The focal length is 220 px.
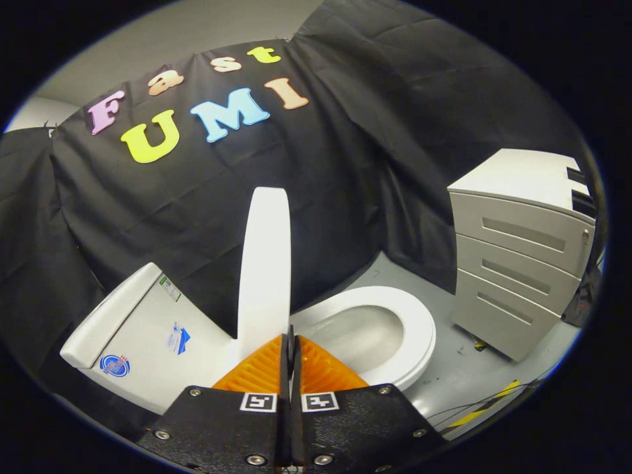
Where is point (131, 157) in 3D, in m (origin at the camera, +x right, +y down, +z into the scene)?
(-0.923, -0.496, 0.728)

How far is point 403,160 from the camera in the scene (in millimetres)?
941

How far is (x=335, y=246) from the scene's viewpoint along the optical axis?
115.9 centimetres

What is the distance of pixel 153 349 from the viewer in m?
0.214

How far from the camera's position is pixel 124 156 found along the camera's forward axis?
70.9 cm

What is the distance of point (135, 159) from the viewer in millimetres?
742

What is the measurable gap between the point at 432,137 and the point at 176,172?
3.963ft

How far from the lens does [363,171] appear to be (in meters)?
1.166

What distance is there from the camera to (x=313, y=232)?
3.620 ft

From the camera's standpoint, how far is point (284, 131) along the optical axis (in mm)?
1015

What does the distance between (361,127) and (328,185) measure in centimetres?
42.0

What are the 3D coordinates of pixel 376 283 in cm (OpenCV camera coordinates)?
(30.3, 25.7, 100.9)

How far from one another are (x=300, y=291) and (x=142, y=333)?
0.920 meters

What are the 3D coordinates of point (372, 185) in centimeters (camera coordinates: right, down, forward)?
(32.8, -34.1, 118.5)

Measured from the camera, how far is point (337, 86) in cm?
94.0

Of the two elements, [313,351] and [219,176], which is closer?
[313,351]

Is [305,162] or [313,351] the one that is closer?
[313,351]

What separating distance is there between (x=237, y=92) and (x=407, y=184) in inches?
43.27

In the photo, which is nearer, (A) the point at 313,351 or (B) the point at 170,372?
(A) the point at 313,351

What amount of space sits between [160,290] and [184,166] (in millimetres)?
799

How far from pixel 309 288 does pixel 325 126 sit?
104.9cm

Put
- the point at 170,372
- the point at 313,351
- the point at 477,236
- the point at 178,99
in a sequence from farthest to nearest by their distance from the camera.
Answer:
the point at 178,99
the point at 477,236
the point at 170,372
the point at 313,351

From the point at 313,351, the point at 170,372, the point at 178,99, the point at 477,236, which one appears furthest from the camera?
the point at 178,99
